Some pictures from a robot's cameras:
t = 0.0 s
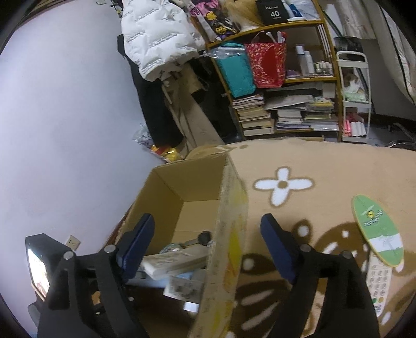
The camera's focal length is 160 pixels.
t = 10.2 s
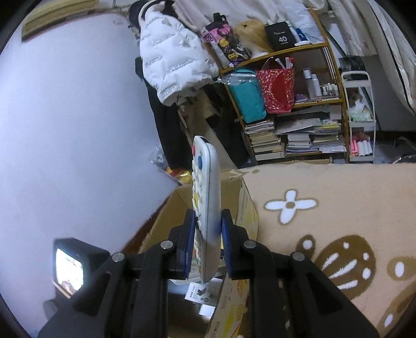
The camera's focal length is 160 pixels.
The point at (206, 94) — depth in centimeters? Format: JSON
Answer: {"answer_cm": 97.3}
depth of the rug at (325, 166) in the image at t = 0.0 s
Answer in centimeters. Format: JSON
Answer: {"answer_cm": 25.5}
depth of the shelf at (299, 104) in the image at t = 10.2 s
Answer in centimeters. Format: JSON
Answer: {"answer_cm": 74.5}
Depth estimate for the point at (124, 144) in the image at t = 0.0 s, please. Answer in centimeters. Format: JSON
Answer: {"answer_cm": 98.8}
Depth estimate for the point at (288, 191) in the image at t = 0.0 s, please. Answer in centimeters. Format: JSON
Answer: {"answer_cm": 25.7}
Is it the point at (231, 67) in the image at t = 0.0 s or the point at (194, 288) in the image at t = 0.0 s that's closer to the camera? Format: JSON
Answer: {"answer": "point at (194, 288) in the image at t = 0.0 s"}
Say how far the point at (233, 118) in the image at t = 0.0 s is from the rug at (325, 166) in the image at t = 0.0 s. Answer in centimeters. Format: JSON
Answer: {"answer_cm": 83.1}
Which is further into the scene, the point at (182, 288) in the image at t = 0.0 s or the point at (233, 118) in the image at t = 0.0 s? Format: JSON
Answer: {"answer": "point at (233, 118) in the image at t = 0.0 s"}
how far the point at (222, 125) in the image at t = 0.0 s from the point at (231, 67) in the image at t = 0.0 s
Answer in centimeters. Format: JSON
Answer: {"answer_cm": 47.6}
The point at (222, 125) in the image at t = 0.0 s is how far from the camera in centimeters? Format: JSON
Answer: {"answer_cm": 113.3}
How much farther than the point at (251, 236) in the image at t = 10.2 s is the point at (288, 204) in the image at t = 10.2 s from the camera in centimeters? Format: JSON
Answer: {"answer_cm": 6.1}
